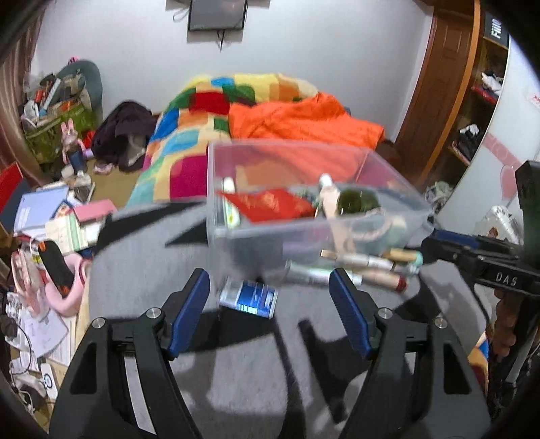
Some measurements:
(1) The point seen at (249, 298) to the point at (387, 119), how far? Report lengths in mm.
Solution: I'd say 2566 mm.
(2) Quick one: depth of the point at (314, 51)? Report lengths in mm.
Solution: Close to 1288 mm.
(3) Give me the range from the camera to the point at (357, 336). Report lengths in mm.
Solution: Estimated at 69 mm.
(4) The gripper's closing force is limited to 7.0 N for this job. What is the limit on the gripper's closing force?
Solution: 7.0 N
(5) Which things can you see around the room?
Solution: I can see a clear plastic bin with items in it, a grey striped surface, an orange cloth, a colourful patchwork cover, a wooden door and black gripper fingers.
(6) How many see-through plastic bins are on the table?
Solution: There is one see-through plastic bin on the table.
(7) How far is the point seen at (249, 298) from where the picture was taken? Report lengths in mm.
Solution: The depth is 172 mm.
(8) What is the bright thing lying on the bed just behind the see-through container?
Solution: It is a crumpled piece of orange cloth.
